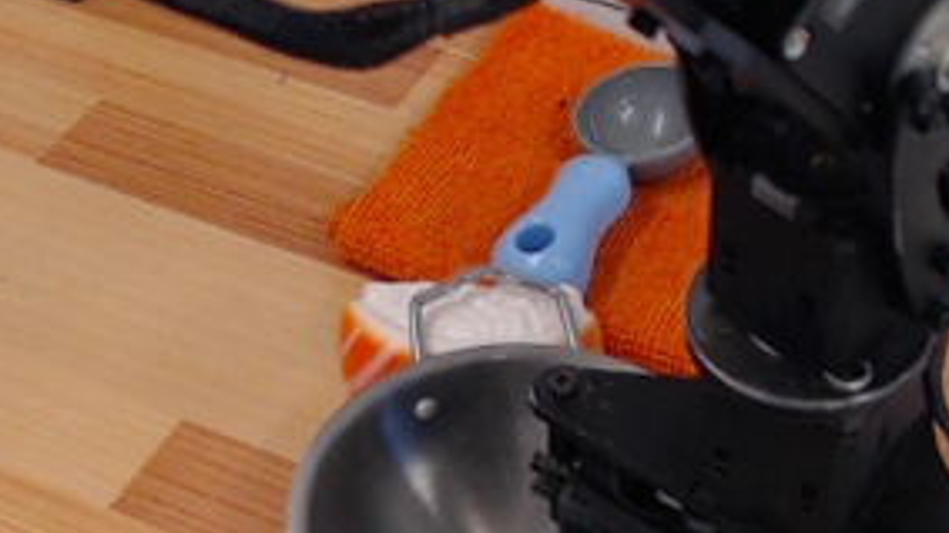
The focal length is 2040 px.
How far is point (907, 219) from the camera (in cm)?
28.1
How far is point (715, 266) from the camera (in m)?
0.32
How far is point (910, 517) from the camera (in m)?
0.36
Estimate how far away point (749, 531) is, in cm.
35.5
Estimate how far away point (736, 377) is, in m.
0.32
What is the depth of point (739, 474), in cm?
34.7
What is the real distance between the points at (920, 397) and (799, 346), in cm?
5.6
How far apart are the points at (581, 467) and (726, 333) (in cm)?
6.5
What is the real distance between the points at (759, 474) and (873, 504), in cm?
2.7
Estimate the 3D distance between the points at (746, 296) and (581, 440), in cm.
6.4
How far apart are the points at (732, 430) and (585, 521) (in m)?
0.05
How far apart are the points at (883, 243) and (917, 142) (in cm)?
3.2
